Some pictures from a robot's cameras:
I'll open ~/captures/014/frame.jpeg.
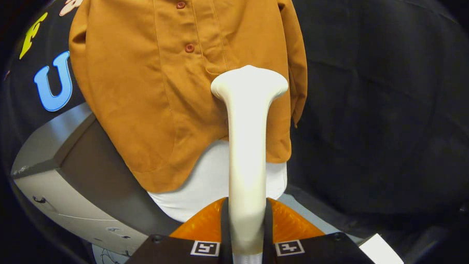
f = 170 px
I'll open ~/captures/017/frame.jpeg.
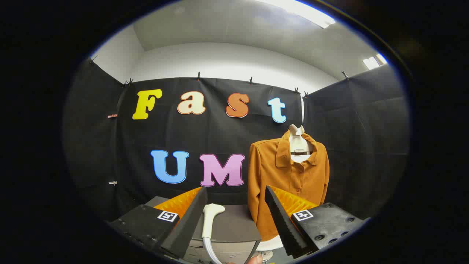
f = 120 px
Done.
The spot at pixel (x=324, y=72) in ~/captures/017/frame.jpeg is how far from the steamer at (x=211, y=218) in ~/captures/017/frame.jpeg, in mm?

My estimate is 3160 mm.

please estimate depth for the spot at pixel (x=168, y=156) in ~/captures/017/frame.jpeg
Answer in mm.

Roughly 809 mm from the viewpoint.

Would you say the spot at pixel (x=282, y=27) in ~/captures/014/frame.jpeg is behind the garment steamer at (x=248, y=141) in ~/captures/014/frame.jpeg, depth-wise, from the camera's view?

Yes.

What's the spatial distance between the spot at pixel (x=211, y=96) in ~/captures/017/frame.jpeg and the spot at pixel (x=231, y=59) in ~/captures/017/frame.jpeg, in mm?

Roughly 637 mm.

